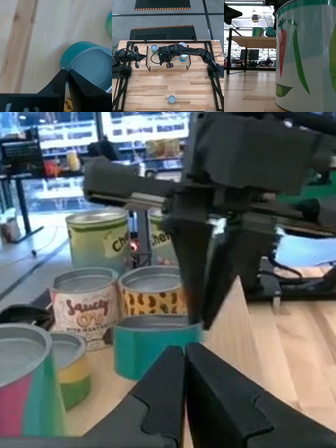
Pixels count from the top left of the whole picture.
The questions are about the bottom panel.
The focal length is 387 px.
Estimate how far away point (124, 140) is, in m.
4.328
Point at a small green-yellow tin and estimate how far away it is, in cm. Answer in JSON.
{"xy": [73, 367], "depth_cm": 26.8}
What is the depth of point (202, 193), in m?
0.245
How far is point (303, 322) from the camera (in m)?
0.655
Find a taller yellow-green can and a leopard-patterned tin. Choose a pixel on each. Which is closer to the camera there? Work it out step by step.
Taller yellow-green can: at (98, 236), depth ≈ 38.8 cm
Leopard-patterned tin: at (154, 292), depth ≈ 31.1 cm
Depths: 31.1 < 38.8
Closer: leopard-patterned tin
